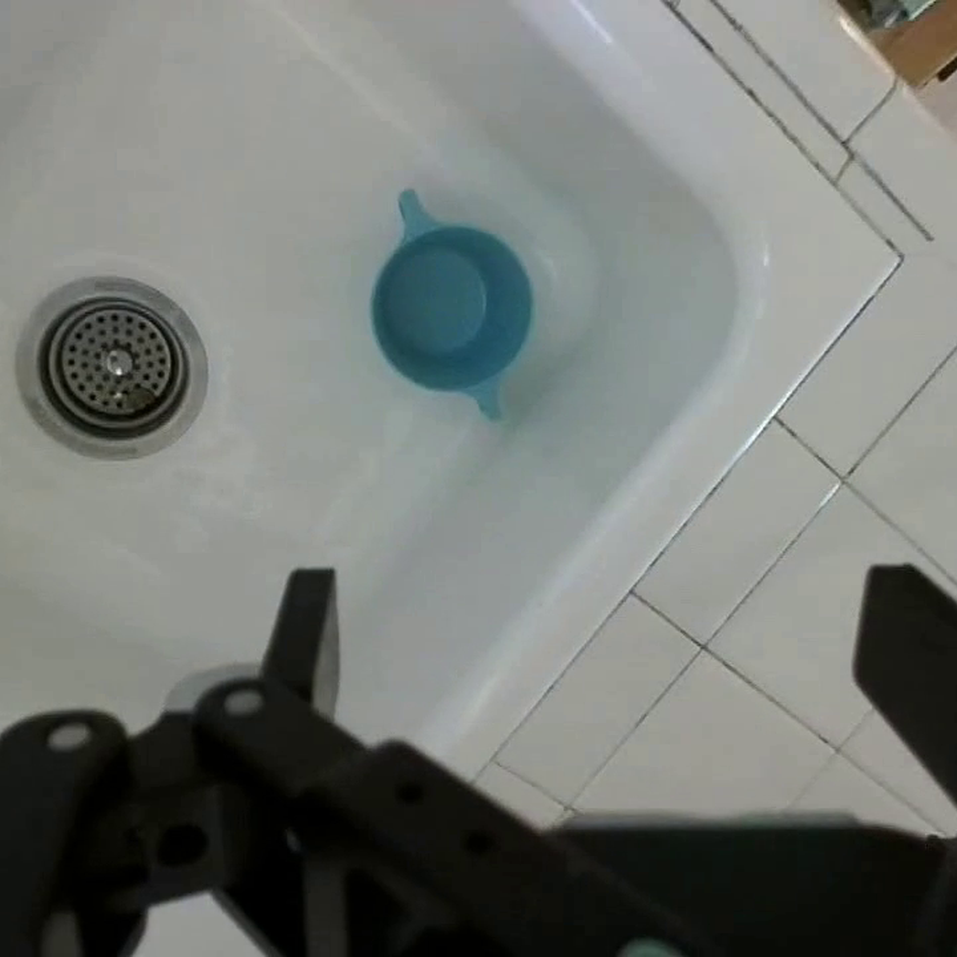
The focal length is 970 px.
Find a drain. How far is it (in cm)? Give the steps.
Pixel: (110, 350)
Endpoints: (17, 368), (205, 368)
Size in pixels = 205 - 17 = 188 px
Physical size ≈ 11.2 cm
Distance = focal length × physical size / size in pixels = 970 × 11.2 / 188 = 57.8 cm
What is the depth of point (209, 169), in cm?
57.9
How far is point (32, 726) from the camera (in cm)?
10.8
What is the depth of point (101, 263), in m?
0.59
